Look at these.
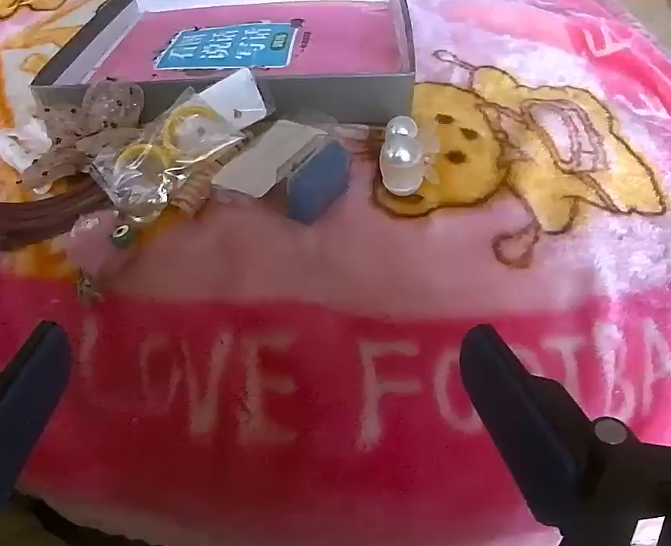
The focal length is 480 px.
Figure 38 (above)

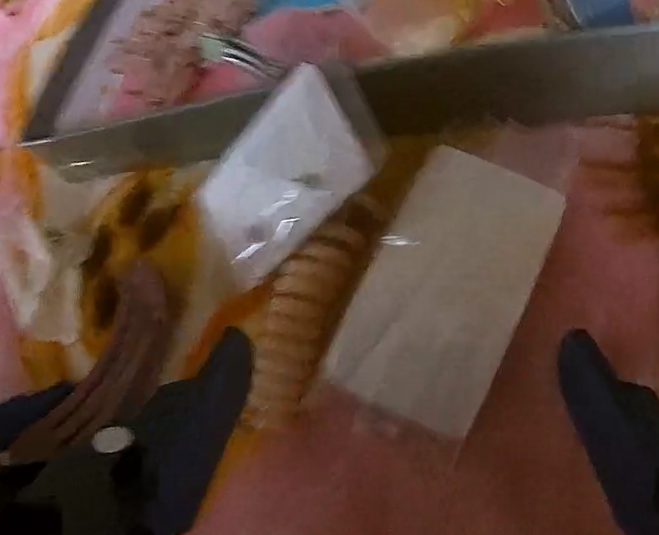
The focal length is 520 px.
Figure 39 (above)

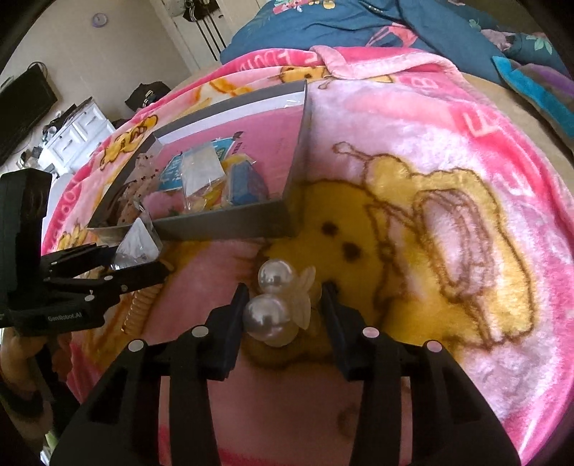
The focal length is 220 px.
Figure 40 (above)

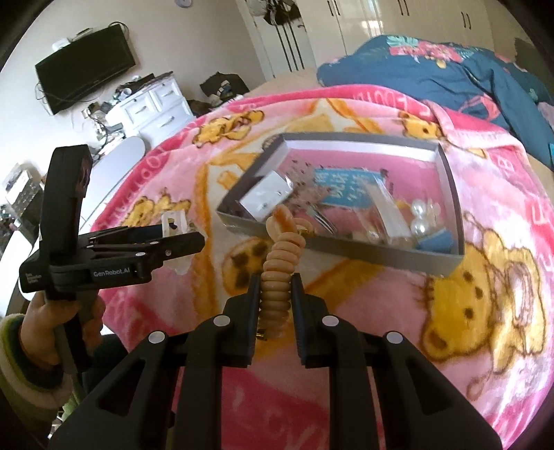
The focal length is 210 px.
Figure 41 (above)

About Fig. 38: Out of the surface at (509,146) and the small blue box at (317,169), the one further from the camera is the surface at (509,146).
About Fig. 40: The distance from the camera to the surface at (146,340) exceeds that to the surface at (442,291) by 41 mm.
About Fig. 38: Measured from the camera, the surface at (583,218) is 258 mm away.
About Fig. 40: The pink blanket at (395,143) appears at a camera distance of 177 mm.
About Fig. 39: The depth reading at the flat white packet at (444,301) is 119 mm.
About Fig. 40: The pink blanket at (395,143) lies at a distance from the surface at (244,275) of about 178 mm.
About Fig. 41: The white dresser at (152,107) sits 1123 mm from the camera.
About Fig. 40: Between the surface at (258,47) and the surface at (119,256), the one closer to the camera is the surface at (119,256).
